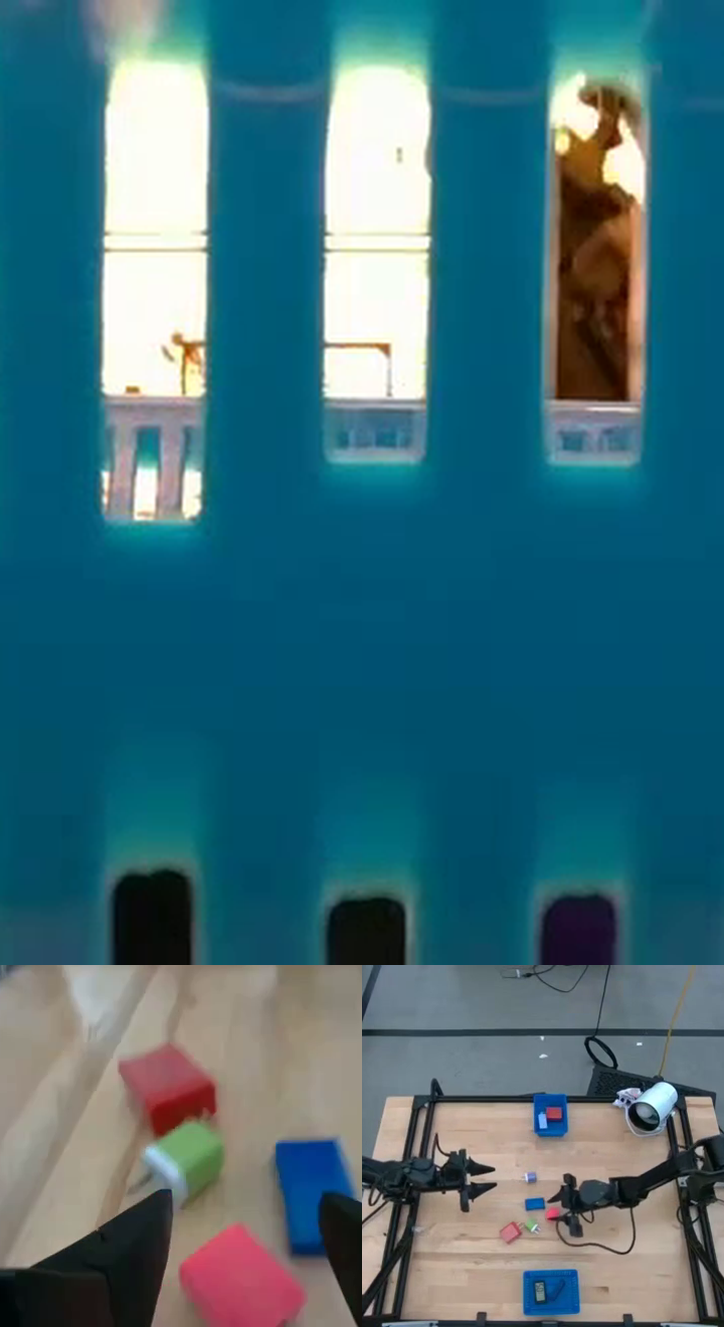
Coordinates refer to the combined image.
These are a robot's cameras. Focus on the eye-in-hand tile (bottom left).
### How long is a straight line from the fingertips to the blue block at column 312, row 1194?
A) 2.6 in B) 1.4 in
A

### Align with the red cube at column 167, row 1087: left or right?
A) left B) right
A

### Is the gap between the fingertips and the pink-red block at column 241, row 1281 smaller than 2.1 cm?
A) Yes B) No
B

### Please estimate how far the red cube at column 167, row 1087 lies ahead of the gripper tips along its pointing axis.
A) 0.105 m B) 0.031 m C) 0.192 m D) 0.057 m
A

